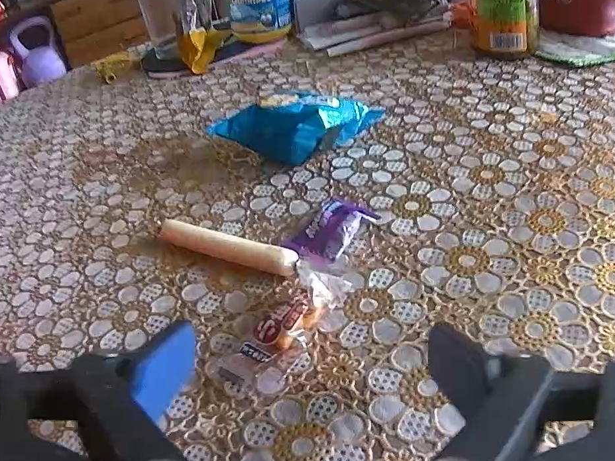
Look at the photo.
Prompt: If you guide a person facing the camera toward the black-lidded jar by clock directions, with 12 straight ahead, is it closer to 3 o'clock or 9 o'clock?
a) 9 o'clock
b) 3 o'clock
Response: a

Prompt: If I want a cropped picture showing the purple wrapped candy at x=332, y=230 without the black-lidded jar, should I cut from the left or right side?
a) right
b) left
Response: a

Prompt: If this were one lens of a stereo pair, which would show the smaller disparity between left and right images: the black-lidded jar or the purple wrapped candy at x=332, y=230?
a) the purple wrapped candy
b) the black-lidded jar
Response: b

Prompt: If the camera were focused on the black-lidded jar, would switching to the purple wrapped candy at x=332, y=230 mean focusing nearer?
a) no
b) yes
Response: b

